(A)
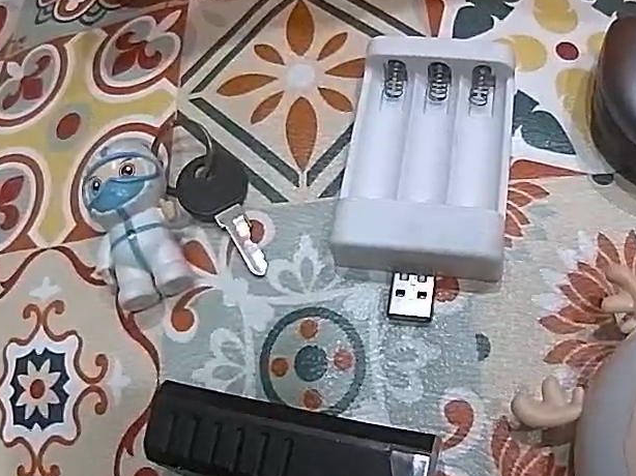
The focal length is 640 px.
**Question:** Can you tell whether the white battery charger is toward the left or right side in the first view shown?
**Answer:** right

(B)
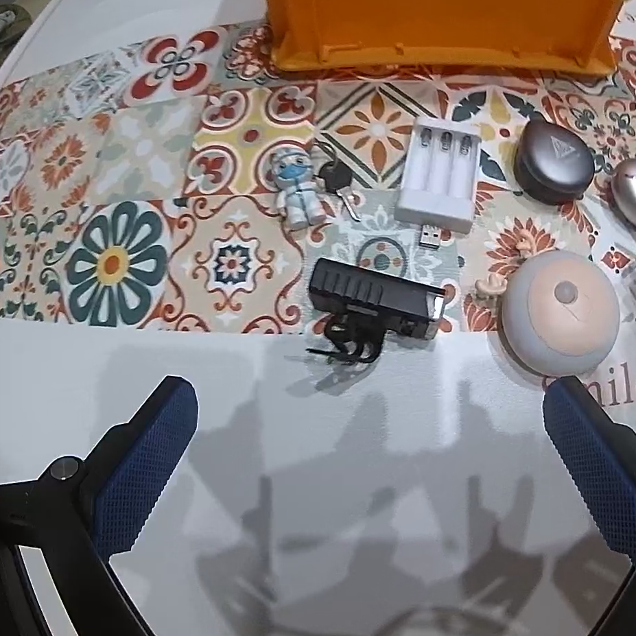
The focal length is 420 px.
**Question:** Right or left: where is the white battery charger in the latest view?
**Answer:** right

